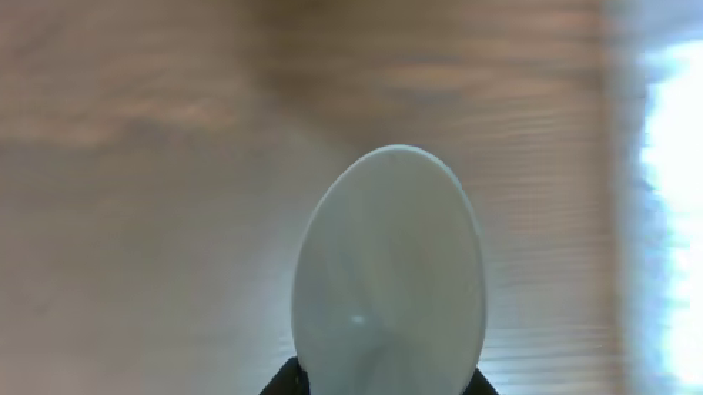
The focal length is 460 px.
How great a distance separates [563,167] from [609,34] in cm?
6.9

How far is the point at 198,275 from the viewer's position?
239mm

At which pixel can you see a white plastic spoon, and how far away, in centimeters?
[390, 297], 8.0 centimeters

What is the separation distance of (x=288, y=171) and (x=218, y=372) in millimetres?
113

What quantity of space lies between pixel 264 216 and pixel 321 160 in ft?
0.13

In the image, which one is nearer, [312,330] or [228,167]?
[312,330]

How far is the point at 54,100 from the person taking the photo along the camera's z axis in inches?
9.03

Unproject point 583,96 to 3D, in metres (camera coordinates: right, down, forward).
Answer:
(0.118, -0.051, 0.230)

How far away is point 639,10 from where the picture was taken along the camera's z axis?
225 millimetres

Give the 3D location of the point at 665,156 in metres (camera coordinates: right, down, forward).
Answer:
(0.163, -0.022, 0.233)

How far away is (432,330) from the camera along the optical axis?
0.08 metres

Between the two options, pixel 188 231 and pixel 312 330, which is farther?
pixel 188 231

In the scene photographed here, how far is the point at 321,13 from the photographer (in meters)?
0.23

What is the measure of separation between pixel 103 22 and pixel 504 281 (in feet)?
0.77

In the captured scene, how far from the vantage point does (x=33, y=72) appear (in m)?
0.23

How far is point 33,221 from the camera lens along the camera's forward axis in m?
0.24

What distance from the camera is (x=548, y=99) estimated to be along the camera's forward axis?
0.23 meters
